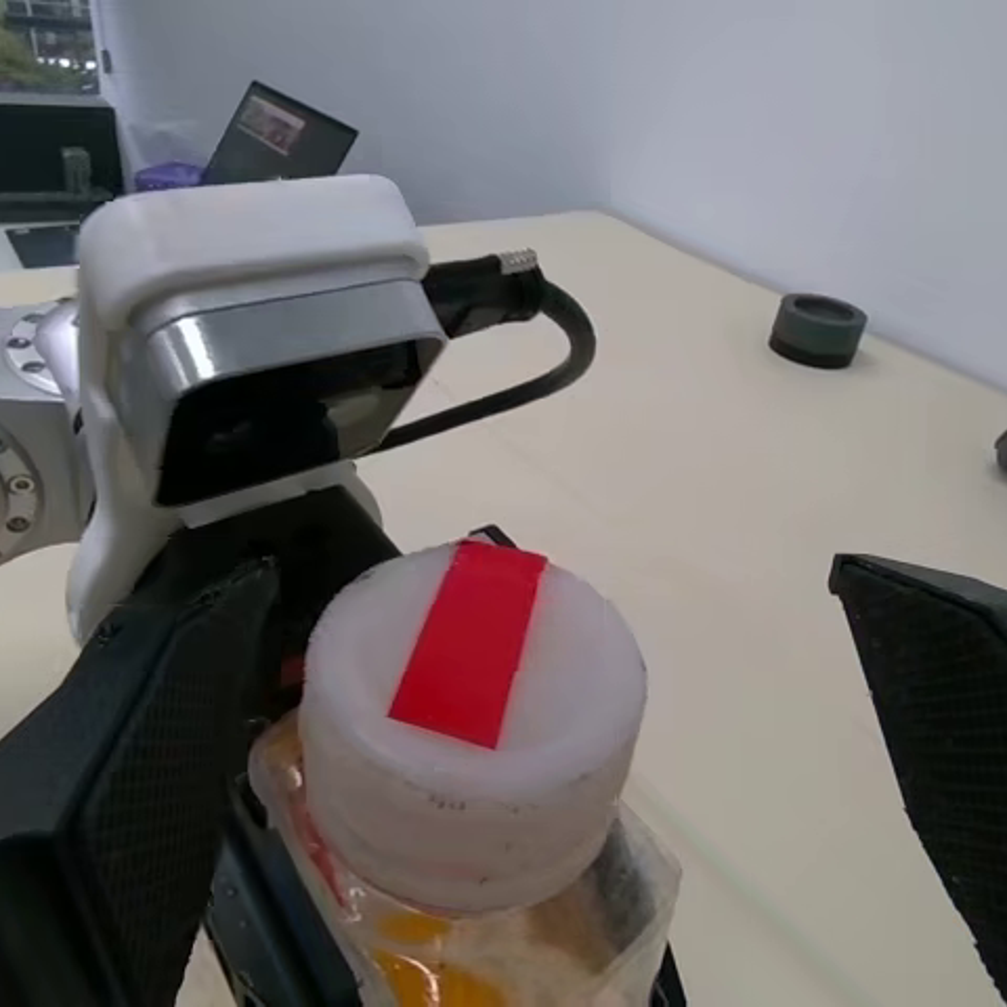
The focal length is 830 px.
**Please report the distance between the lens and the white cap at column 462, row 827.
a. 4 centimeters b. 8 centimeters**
b

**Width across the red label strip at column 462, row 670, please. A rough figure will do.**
1 centimeter

